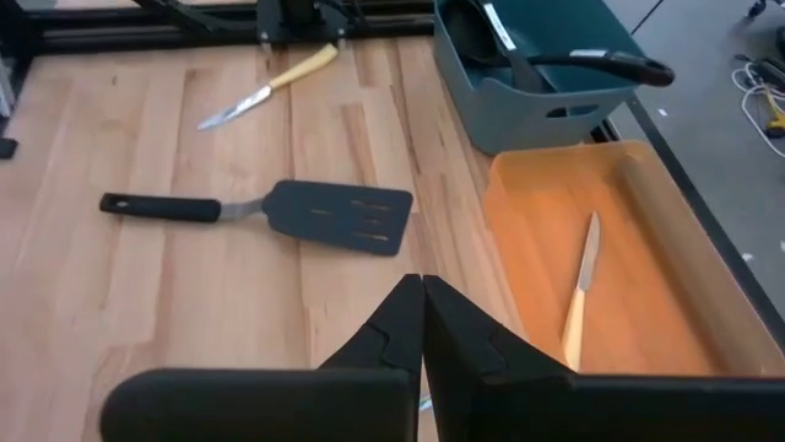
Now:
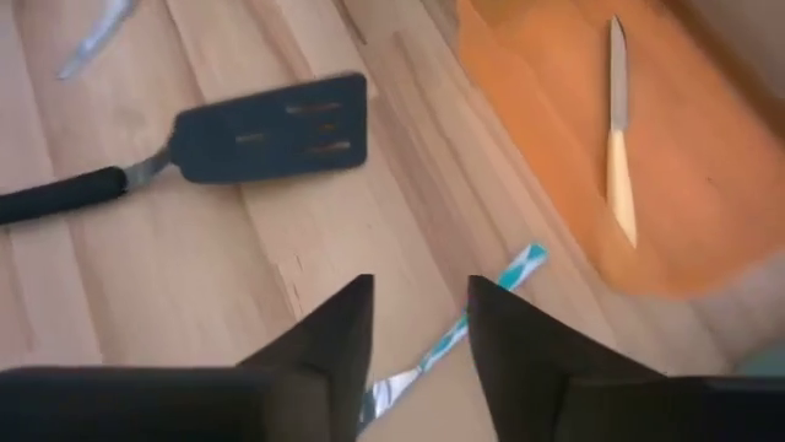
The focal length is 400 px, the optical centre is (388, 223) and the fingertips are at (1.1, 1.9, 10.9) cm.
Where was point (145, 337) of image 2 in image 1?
[190, 331]
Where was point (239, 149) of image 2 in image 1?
[312, 217]
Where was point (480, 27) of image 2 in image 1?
[500, 190]
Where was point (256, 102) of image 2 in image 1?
[333, 190]
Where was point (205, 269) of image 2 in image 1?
[255, 295]
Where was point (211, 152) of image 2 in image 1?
[292, 213]
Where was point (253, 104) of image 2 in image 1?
[330, 191]
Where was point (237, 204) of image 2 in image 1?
[295, 254]
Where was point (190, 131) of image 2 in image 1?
[282, 194]
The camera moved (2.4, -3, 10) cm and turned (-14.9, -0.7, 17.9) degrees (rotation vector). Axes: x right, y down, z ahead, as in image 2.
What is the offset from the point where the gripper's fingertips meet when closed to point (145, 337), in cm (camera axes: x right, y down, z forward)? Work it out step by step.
Match in image 1: (190, 331)
Lens distortion: small
Corrected for the turn = (190, 331) rotated by (14.9, 0.7, -17.9) degrees = (231, 277)
Parallax in x = 231 − 145 = 86 px
Pixels from centre = 231 − 388 = -157 px
Depth = (focal length × move right − pixels from centre × move ahead) ÷ parallax = (400 × 2.4 − (-157) × 10) ÷ 86 = (960 − (-1570)) ÷ 86 = 2530 ÷ 86 = 29.4 cm
Right of the camera ≈ -18.1 cm
Down from the camera ≈ 8.4 cm
Offset = (right, down, depth) − fingertips = (-18.1, 8.4, 29.4) − (1.1, 1.9, 10.9) = (-19.2, 6.5, 18.5) cm
If I closed now, would that point be between the fingertips? no
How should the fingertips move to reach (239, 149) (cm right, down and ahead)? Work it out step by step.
Match in image 1: (312, 217)
Lens distortion: small
Corrected for the turn = (312, 217) rotated by (14.9, 0.7, -17.9) degrees = (300, 136)
Parallax in x = 300 − 239 = 61 px
Pixels from centre = 300 − 388 = -88 px
Depth = (focal length × move right − pixels from centre × move ahead) ÷ parallax = (400 × 2.4 − (-88) × 10) ÷ 61 = (960 − (-880)) ÷ 61 = 1840 ÷ 61 = 30.2 cm
Right of the camera = (x − centre x) × depth ÷ focal length = (239 − 388) × 30.2 ÷ 400 = -11.2 cm
Down from the camera = (y − centre y) × depth ÷ focal length = (149 − 223) × 30.2 ÷ 400 = -5.6 cm
Offset = (right, down, depth) − fingertips = (-11.2, -5.6, 30.2) − (1.1, 1.9, 10.9) = (-12.3, -7.5, 19.3) cm
If I closed now, would that point be between the fingertips? no
